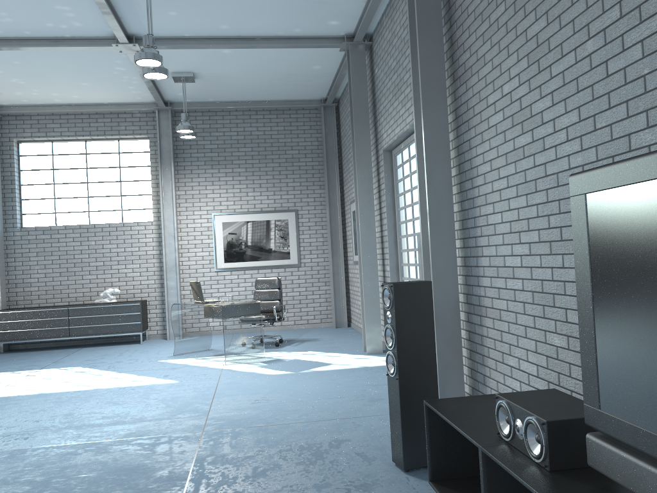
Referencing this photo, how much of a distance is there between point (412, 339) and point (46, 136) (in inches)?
339

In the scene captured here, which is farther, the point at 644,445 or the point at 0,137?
the point at 0,137

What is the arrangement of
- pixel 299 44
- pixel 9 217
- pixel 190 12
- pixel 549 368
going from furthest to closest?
pixel 9 217 > pixel 299 44 > pixel 190 12 > pixel 549 368

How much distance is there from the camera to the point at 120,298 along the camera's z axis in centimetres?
966

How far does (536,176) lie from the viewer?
3235 mm

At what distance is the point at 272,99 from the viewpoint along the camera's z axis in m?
9.83

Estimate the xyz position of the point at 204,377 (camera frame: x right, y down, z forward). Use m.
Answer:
(-1.34, 1.41, 6.13)

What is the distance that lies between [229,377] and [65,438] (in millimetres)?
2105

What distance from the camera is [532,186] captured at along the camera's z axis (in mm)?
3285

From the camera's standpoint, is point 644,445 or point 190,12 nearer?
point 644,445

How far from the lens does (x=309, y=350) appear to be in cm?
756

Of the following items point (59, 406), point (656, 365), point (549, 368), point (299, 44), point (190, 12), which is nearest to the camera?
point (656, 365)

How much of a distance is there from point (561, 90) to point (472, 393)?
7.97ft

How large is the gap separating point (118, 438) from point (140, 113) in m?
7.00

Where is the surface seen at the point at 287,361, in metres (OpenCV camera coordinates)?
(-0.49, 1.38, 6.82)

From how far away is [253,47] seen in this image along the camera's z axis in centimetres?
707

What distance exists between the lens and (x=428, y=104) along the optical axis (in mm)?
4301

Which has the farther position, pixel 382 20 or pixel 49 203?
pixel 49 203

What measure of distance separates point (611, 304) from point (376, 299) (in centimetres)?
554

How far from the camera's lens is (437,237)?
4.28 m

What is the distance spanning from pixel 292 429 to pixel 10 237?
7530mm

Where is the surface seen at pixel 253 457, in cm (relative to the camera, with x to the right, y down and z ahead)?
(-46, 131, 353)

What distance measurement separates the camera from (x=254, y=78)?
340 inches
